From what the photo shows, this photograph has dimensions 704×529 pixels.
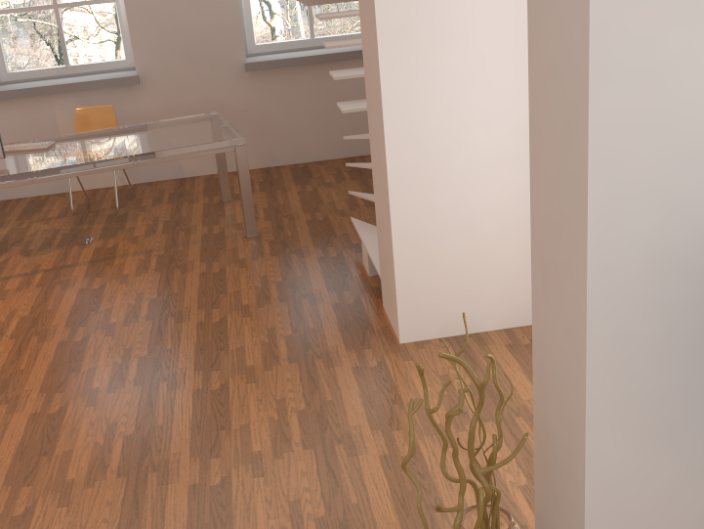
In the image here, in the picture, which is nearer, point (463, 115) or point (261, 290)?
point (463, 115)

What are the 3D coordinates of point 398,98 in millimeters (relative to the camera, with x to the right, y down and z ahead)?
(223, -792, 4122)

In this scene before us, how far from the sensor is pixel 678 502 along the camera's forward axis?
2.07 m

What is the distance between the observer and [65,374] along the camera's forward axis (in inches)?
180

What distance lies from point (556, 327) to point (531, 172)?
0.37 m

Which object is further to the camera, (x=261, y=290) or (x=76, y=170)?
(x=76, y=170)

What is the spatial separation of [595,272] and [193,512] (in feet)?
7.10

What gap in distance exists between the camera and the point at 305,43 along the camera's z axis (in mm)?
8155

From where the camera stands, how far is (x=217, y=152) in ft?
20.0

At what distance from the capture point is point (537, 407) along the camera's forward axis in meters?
2.30

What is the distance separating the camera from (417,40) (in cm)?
404

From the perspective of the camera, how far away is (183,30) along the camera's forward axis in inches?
301

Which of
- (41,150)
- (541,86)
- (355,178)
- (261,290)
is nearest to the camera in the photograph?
(541,86)

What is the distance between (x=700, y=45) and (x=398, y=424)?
251cm

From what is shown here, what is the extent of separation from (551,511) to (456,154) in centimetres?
229

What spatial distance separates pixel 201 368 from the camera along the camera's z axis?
4525 mm

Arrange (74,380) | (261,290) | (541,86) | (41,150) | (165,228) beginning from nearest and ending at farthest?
(541,86) < (74,380) < (261,290) < (41,150) < (165,228)

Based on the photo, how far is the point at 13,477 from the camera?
12.2 ft

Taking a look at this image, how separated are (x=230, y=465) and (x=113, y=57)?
708cm

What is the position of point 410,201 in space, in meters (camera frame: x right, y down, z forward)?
(0.29, -0.31, 4.32)

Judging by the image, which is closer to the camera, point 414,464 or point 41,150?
point 414,464

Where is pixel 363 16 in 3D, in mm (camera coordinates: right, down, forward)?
(58, -1241, 4313)

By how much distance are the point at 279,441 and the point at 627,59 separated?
259cm
